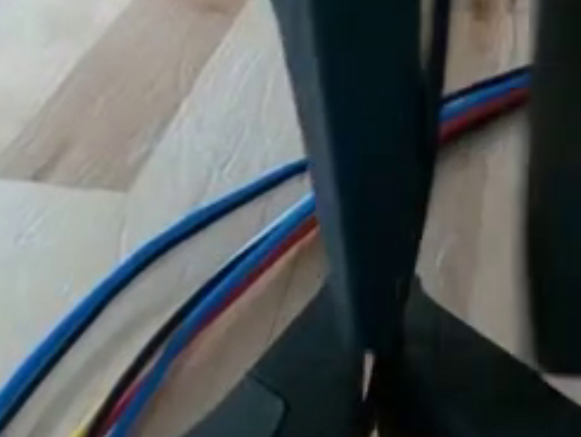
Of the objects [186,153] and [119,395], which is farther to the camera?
[186,153]

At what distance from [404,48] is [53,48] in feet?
0.698

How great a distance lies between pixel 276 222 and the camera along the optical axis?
0.591 feet

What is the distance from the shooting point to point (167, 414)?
0.485ft

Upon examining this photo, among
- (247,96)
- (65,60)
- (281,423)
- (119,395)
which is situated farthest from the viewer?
(65,60)

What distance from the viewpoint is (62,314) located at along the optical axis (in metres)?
0.169

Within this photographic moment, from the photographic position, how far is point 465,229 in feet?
0.573

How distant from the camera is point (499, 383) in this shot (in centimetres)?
7.4

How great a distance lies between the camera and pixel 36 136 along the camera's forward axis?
22.1 cm

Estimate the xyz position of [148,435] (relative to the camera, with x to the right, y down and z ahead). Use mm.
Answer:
(-27, 40, 145)

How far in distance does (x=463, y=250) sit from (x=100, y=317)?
0.080m

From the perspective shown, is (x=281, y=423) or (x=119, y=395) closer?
(x=281, y=423)

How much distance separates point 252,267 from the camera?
169 millimetres

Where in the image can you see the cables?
[216,288]

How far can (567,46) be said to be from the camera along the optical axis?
0.077 metres

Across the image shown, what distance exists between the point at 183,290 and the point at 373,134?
104mm

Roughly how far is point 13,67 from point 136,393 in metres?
0.147

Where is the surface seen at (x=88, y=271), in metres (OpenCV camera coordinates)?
(-0.047, 0.012, 0.178)
